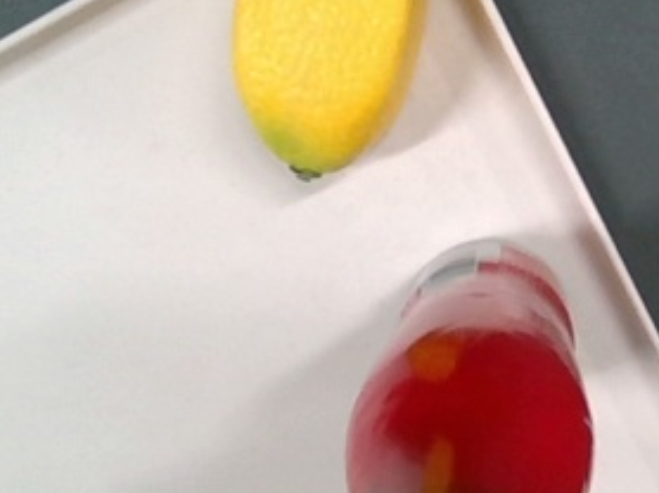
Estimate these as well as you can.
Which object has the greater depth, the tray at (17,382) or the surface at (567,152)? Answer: the tray at (17,382)
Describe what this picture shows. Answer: A yellow lemon-like fruit and a shiny, rounded red object with a clear part rest on a white tray, with a dark grey surface beyond its edges.
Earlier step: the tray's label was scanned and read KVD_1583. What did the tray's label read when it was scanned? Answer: KVD_1583
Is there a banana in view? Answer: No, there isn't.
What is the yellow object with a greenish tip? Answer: It looks like a lemon, possibly a fake one.
